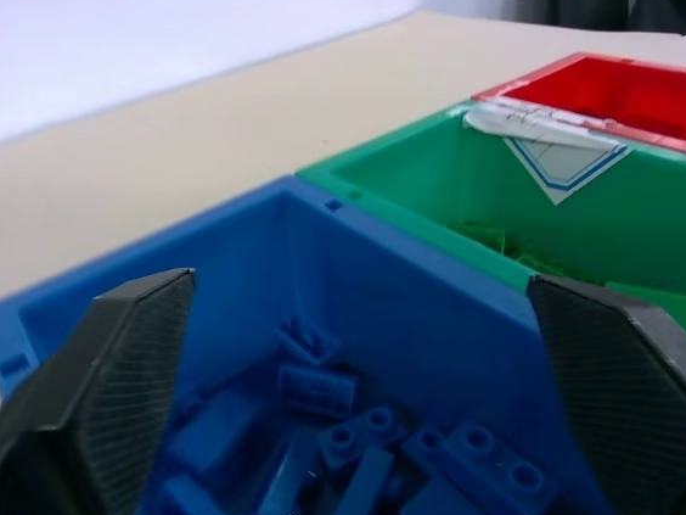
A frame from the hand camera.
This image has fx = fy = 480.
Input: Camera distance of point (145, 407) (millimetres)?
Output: Looks like 73mm.
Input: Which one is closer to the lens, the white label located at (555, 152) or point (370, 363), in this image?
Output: Point (370, 363) is closer to the camera.
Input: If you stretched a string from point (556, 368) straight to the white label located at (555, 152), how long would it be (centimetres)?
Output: They're about 16.6cm apart.
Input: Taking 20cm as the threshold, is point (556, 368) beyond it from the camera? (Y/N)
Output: N
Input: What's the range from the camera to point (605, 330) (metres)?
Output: 0.075m or so.
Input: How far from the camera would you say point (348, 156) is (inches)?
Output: It's 8.1in away.
